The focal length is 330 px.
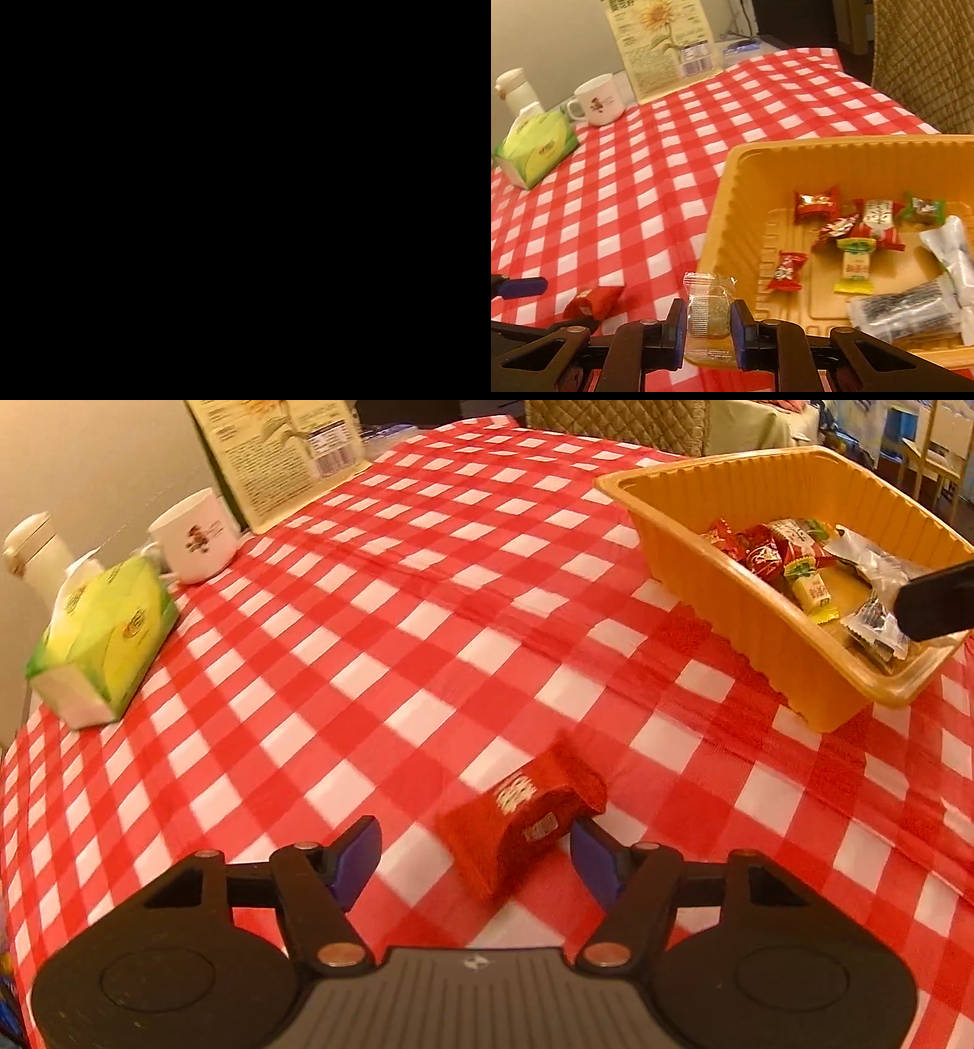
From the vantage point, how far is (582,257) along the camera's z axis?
0.348m

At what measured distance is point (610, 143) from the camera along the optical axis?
0.544 metres

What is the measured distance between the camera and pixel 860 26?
251.7cm

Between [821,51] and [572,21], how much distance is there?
95.5 cm

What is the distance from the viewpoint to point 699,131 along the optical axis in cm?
49.5

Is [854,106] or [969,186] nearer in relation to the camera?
[969,186]

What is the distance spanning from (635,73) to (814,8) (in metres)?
0.708

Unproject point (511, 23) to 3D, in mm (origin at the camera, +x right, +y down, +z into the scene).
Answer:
(-837, -703, 958)

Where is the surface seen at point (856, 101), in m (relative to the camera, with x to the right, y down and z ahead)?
(0.192, -0.150, 0.479)

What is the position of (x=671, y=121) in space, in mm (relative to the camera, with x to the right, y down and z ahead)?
(-100, -125, 542)

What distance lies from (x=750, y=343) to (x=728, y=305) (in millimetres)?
43

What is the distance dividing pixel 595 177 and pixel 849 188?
35.6 centimetres

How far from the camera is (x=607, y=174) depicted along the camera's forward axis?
18.43 inches

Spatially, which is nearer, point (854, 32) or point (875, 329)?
point (875, 329)

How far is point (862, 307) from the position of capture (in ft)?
0.715

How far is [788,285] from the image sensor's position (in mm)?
252

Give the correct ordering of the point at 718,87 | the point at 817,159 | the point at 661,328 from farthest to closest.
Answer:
1. the point at 718,87
2. the point at 817,159
3. the point at 661,328

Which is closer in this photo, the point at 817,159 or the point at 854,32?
the point at 817,159

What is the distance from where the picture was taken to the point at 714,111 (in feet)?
1.770

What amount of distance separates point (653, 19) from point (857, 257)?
595mm

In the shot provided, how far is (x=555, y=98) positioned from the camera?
1.214m

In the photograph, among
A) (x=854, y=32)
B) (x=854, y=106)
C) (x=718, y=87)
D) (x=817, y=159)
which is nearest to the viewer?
(x=817, y=159)

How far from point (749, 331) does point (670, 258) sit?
0.752ft
